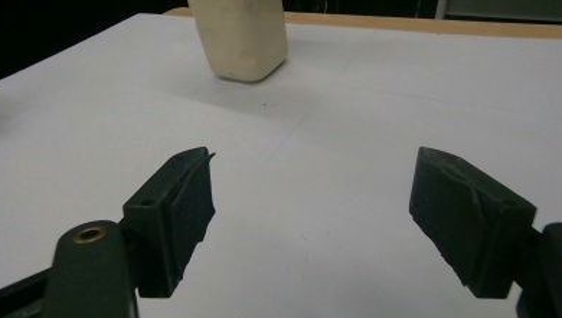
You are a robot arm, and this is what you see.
[request] Where along the depth axis is the point at (355, 137), counting from the camera?
[reply] 27.0cm
[request] Give me the direct distance from the point at (525, 252) to the point at (469, 184).
[reply] 1.8cm
[request] How far do you reckon the point at (317, 94) is from the point at (516, 76)?
[reply] 19.3cm
[request] For the log: distance between the point at (81, 164) and the point at (369, 108)?
[reply] 28.2cm
[request] Is the point at (317, 94) set back farther from the camera than the point at (469, 184)?
[reply] yes
[request] From the camera, how far is the point at (81, 164)?
[reply] 30.3cm
[request] The point at (369, 108) — depth?
[reply] 29.6cm
[request] How far does the point at (525, 252) lie from the point of view of this shot?
[reply] 6.5cm
